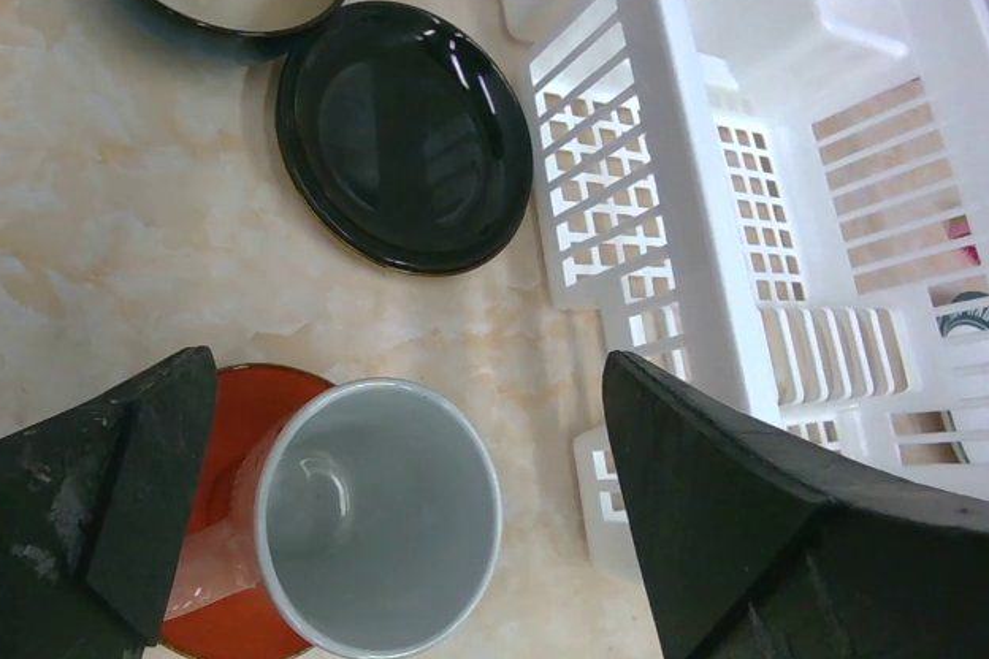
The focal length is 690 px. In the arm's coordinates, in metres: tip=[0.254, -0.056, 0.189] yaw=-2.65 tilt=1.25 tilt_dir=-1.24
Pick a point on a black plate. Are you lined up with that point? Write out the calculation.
Black plate: pixel (400, 114)
Where the gripper would land, going straight down: (310, 409)
Error right in the image ≈ 0.072 m
Error up in the image ≈ 0.176 m
Image right, in the arm's axes = (cos(yaw), sin(yaw)) = (cos(-2.65), sin(-2.65)) = (-0.882, -0.472)
Image up, in the arm's axes = (-sin(yaw), cos(yaw)) = (0.472, -0.882)
Move = error right × image right + error up × image up = 0.072 × (-0.882, -0.472) + 0.176 × (0.472, -0.882) = (0.020, -0.189) m
Target = tip + move = (0.254, -0.056) + (0.020, -0.189) = (0.274, -0.245) m
Distance to move = √(0.020² + (-0.189)²) = 0.190 m
Lined up (within 0.02 m)? 0.190 ≥ 0.02, so no
